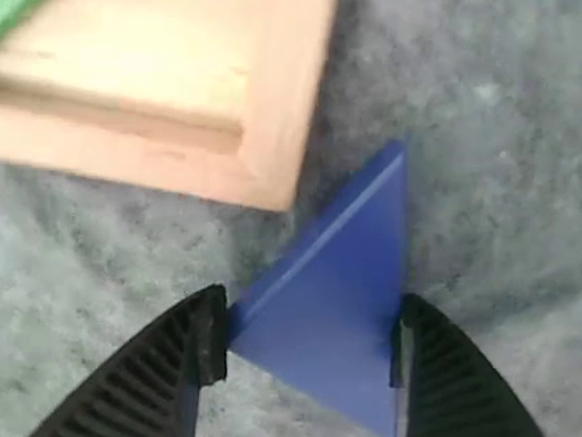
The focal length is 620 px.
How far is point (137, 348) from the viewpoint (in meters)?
0.10

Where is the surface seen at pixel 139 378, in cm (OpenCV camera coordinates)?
(-2.4, 2.5, 10.0)

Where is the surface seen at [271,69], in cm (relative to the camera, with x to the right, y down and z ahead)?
(-0.3, -2.3, 9.7)

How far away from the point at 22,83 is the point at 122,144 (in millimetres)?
21

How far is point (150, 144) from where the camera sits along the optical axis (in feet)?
0.34

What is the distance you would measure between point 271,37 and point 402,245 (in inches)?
1.65

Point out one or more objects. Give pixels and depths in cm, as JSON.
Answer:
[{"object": "dark blue triangle", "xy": [330, 304], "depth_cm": 11.5}]

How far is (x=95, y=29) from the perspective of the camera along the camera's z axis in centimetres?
10.2

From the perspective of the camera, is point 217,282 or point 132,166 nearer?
point 132,166

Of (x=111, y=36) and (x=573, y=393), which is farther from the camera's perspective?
(x=573, y=393)

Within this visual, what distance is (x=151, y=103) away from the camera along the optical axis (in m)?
0.11

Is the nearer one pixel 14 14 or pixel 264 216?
pixel 14 14

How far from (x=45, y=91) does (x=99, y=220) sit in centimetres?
2.7

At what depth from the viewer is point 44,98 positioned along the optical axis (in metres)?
0.11

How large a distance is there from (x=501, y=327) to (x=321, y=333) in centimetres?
3.9

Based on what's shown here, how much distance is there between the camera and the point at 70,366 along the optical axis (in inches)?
5.50

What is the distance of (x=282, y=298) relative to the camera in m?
0.11

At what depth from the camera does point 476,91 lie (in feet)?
0.35
